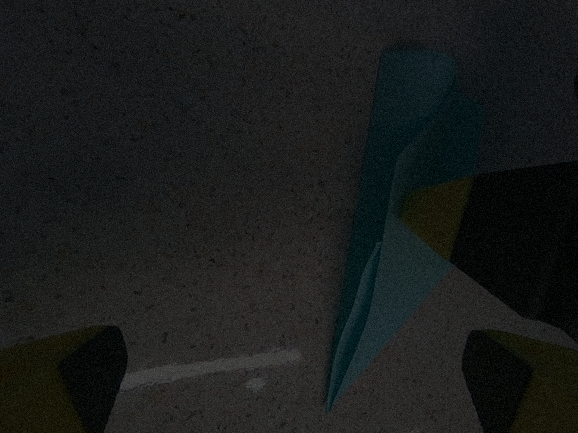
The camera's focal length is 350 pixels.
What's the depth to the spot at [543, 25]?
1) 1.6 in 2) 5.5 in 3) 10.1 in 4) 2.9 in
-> 3
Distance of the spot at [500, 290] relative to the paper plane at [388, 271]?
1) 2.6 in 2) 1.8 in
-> 1
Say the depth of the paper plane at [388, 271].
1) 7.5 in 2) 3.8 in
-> 1
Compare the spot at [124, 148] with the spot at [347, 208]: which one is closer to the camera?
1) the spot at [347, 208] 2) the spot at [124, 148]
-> 2
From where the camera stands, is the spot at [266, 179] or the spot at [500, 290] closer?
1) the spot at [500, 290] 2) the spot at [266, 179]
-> 1
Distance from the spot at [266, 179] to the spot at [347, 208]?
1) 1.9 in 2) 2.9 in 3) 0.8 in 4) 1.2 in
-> 1
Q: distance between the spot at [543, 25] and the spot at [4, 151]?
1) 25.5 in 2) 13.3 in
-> 2
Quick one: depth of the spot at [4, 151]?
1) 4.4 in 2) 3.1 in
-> 1
